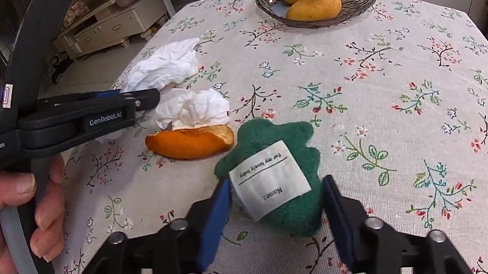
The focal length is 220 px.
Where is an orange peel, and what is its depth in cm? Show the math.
Position in the image: (190, 142)
Edge pixels: (188, 128), (192, 160)
Apparent span = √((192 - 188)² + (160 - 128)²) = 32 px
True span ≈ 2.2 cm
Distance = focal length · true span / apparent span = 220 · 2.2 / 32 = 15.1 cm
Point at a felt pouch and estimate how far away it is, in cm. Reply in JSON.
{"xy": [277, 139], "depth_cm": 11.7}
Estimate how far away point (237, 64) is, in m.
0.201
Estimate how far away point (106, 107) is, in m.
0.095
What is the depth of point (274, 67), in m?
0.190
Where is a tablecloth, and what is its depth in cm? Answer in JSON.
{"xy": [402, 74], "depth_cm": 16.3}
